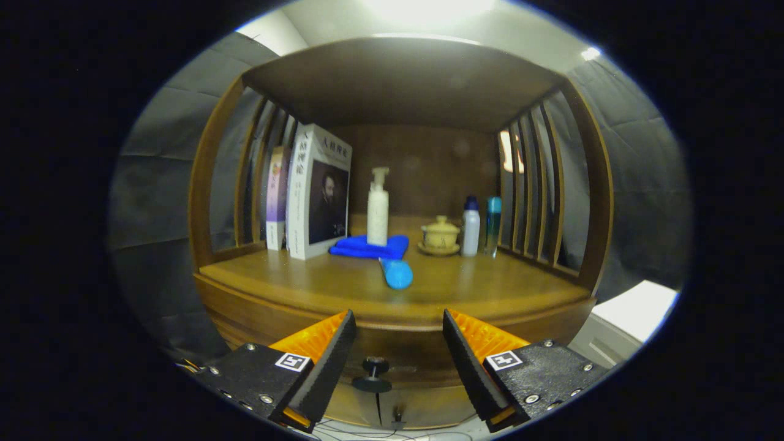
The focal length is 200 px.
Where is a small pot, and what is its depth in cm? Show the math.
Position in the image: (442, 231)
Edge pixels: (423, 232), (459, 231)
Apparent size = sqrt((459 - 423)^2 + (232 - 231)^2) = 36 px
Physical size: about 6.8 cm
Depth = focal length * physical size / apparent size = 200 * 6.8 / 36 = 37.8 cm
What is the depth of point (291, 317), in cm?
14.4
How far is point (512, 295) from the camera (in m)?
0.18
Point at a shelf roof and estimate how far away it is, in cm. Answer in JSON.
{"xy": [374, 80], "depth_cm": 25.1}
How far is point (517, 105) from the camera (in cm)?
26.6
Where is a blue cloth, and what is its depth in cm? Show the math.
Position in the image: (352, 247)
Edge pixels: (330, 247), (407, 247)
Apparent size = 407 - 330 = 77 px
Physical size: about 14.2 cm
Depth = focal length * physical size / apparent size = 200 * 14.2 / 77 = 36.9 cm
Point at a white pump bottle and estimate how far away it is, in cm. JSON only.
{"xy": [376, 195], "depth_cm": 38.4}
